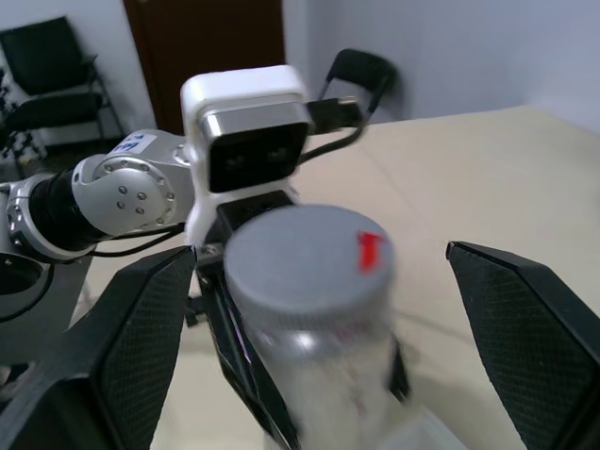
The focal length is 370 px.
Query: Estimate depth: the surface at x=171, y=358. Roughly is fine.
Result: 81 mm
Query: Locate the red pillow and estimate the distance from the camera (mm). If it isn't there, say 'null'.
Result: null
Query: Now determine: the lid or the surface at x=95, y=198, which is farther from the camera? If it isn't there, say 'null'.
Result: The surface at x=95, y=198
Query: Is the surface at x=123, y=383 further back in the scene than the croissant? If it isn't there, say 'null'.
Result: null
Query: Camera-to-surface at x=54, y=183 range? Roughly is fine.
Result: 244 mm
